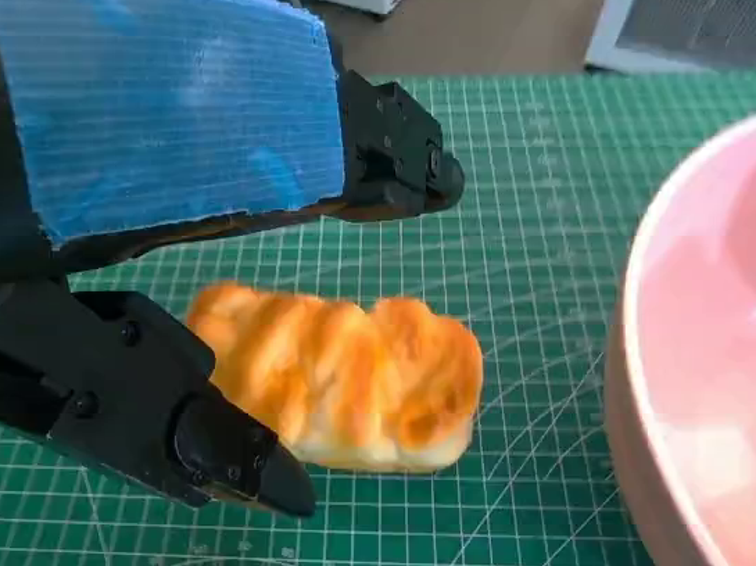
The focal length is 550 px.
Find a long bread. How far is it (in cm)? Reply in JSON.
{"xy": [340, 380], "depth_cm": 18.3}
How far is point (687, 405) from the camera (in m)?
0.198
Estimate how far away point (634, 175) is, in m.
0.280
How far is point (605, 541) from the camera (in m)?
0.189
